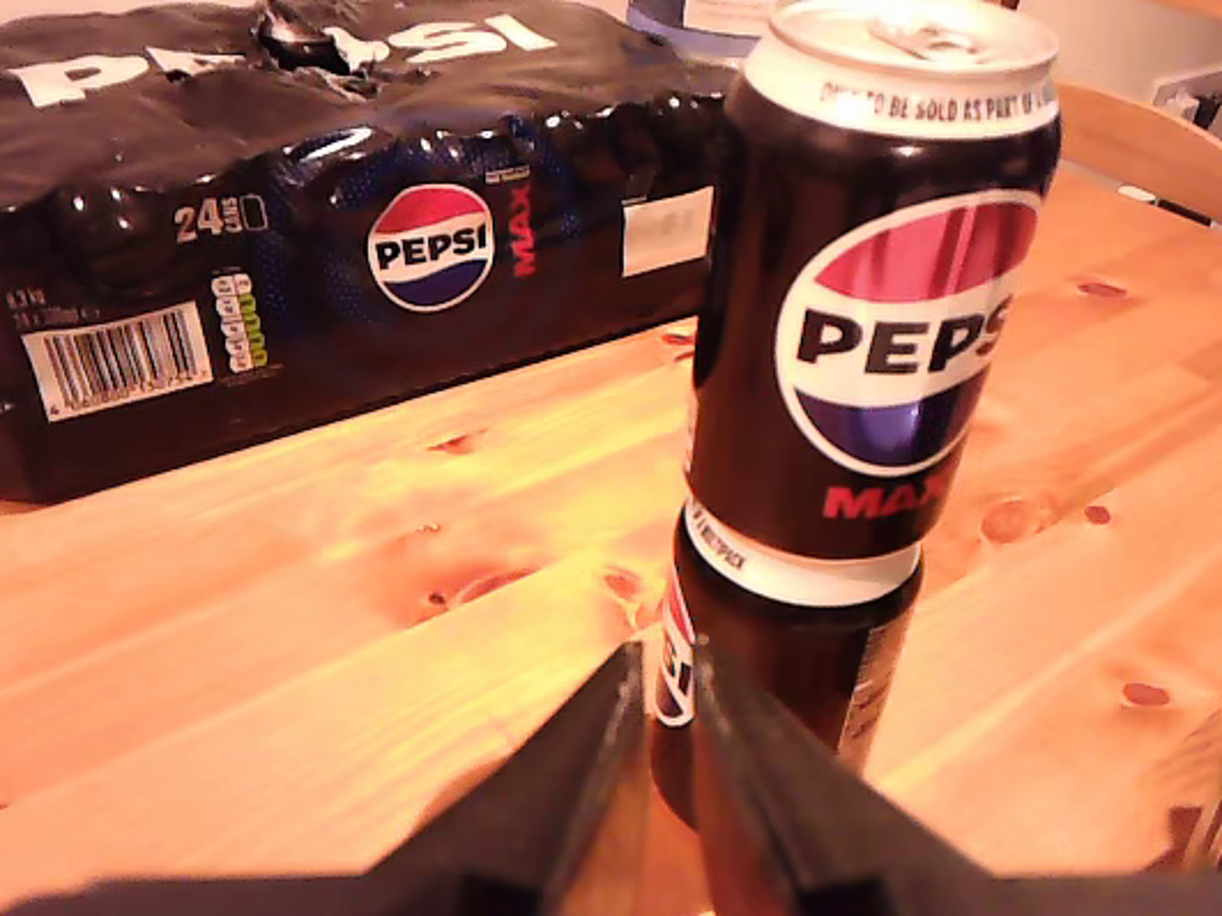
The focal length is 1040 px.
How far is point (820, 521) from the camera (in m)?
0.228
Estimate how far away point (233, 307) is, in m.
0.416
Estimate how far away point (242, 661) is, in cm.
35.6
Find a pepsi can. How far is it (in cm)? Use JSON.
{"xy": [889, 111], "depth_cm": 17.7}
